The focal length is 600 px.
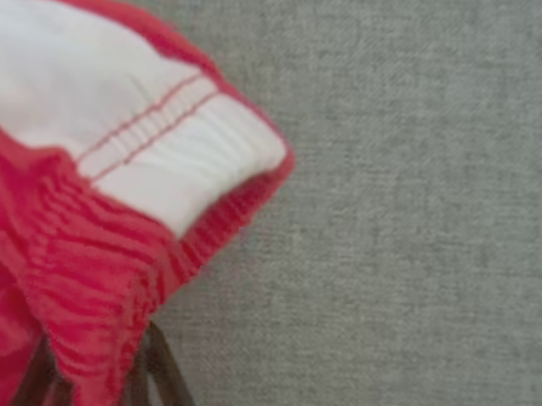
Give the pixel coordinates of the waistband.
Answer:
(104, 250)

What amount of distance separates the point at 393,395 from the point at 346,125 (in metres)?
0.052

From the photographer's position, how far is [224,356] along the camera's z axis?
11.2cm

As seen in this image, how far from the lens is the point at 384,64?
0.411 ft

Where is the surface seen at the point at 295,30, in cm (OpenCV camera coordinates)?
(0.4, -3.3, 12.3)

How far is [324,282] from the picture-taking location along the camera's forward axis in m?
0.117

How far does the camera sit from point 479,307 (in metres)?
0.122

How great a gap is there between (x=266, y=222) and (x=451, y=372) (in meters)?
0.045

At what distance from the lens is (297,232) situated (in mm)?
117

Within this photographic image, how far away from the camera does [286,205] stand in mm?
118

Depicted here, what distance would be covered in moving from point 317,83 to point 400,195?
0.087 ft

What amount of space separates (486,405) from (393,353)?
0.020m

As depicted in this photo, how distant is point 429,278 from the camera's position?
12.1 centimetres

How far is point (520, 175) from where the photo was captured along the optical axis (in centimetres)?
12.6

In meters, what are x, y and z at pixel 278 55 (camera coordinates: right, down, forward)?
(0.001, -0.028, 0.122)
